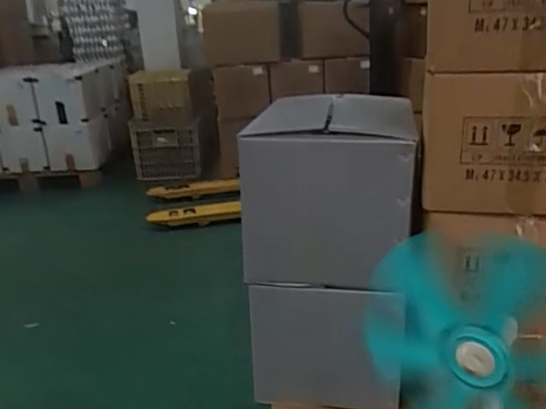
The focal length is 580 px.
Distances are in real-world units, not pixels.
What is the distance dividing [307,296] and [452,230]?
0.33 m

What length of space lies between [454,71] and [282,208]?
1.338 ft

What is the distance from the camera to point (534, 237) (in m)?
1.06

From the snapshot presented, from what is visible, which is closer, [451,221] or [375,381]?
[451,221]

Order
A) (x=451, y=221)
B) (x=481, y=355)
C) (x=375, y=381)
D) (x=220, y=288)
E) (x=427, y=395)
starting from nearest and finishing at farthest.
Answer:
(x=481, y=355) < (x=427, y=395) < (x=451, y=221) < (x=375, y=381) < (x=220, y=288)

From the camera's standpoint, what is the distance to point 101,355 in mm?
2205

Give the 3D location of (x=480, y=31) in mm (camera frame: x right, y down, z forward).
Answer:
(335, -276, 963)

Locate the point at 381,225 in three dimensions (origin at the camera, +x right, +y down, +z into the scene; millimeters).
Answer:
(211, 43, 1125)

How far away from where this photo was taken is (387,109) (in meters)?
1.36

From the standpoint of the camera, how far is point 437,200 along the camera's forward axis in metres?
1.08

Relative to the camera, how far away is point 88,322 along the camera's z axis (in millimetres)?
2375

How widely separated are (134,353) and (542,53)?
1.74m

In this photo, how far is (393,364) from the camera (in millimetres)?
1238

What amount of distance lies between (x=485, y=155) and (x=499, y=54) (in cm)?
16.7

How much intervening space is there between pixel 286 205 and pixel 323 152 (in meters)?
0.14

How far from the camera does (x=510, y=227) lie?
1.06 m

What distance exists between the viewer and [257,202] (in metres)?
1.19

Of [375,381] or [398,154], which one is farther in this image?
[375,381]

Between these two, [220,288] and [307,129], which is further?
[220,288]

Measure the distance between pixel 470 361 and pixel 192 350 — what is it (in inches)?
55.88

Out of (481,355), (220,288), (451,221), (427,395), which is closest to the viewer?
(481,355)

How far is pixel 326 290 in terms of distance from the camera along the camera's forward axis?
1205mm

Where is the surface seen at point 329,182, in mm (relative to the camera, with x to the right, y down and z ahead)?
(110, -40, 1133)
